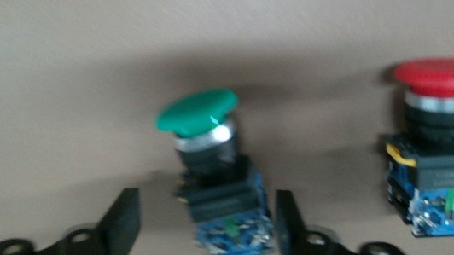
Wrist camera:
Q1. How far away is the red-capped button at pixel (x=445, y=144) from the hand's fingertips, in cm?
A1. 11.2 centimetres

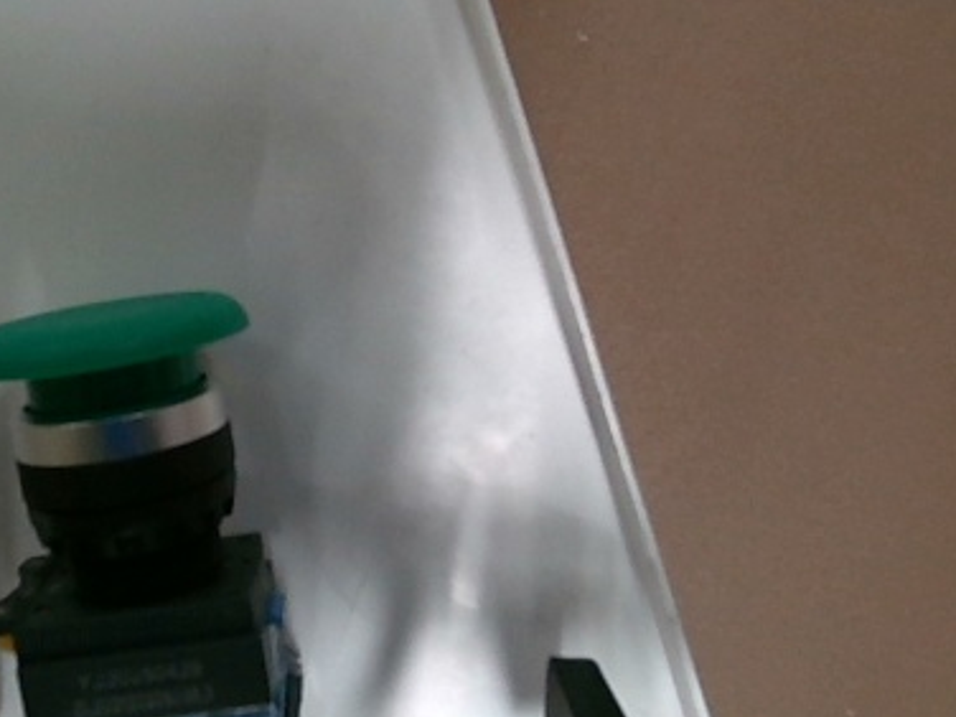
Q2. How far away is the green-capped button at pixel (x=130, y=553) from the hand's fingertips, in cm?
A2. 4.7 centimetres

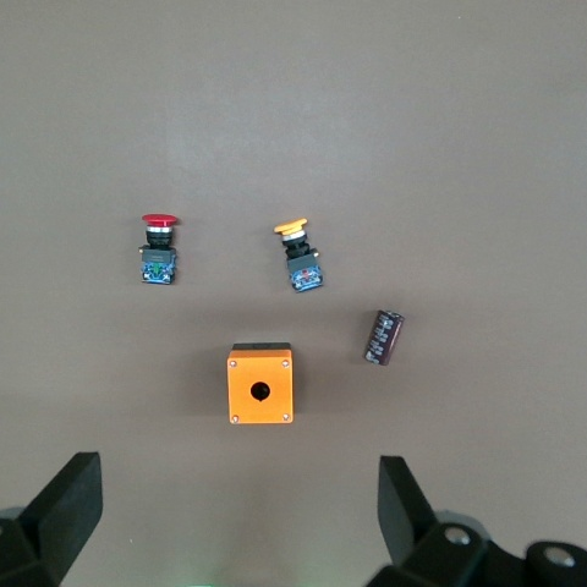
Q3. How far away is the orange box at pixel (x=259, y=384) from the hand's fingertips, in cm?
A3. 38.8 centimetres

